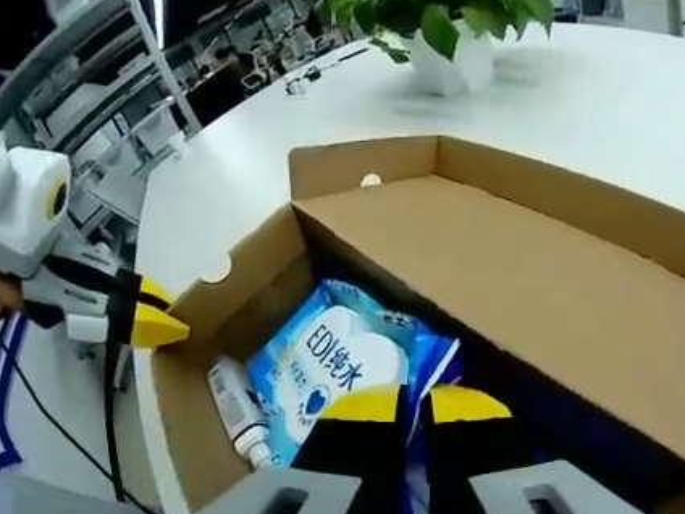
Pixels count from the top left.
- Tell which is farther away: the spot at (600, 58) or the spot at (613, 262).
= spot at (600, 58)
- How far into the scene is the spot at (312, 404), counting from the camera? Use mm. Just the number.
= 152
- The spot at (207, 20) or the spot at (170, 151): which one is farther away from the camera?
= spot at (207, 20)
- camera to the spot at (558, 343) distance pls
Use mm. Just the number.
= 106
